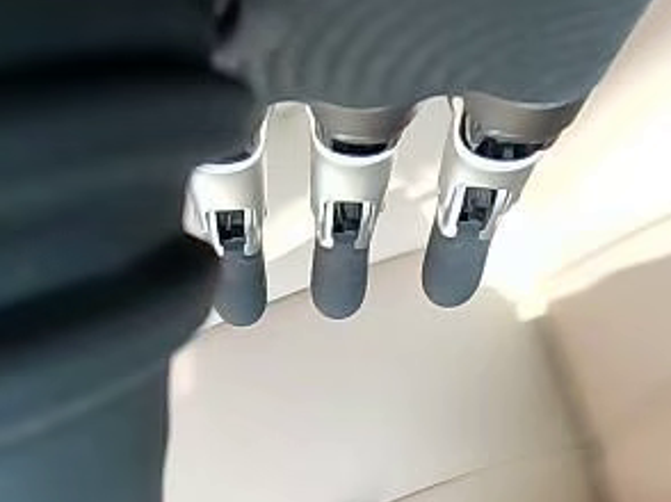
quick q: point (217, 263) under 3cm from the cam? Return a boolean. false
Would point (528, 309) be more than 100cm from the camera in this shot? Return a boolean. false
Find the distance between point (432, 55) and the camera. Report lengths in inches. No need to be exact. Close to 3in.
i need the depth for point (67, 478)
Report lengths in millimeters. 56mm, roughly.
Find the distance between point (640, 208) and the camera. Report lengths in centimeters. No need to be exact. Around 43cm.
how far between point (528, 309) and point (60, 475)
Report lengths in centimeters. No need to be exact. roughly 53cm
